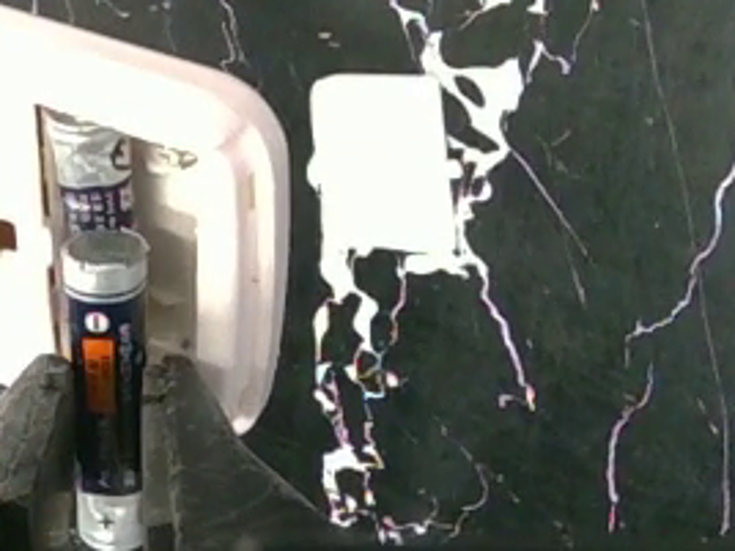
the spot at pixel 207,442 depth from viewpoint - 10.8 cm
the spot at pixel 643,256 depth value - 29.7 cm
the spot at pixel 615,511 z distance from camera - 33.3 cm
